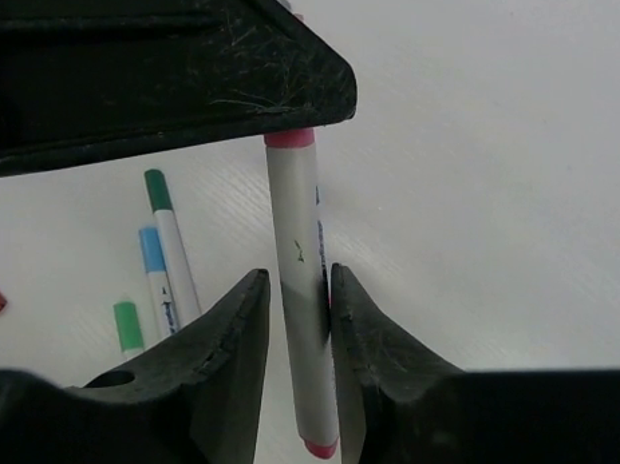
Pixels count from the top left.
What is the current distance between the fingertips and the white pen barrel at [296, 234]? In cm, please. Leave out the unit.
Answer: 2
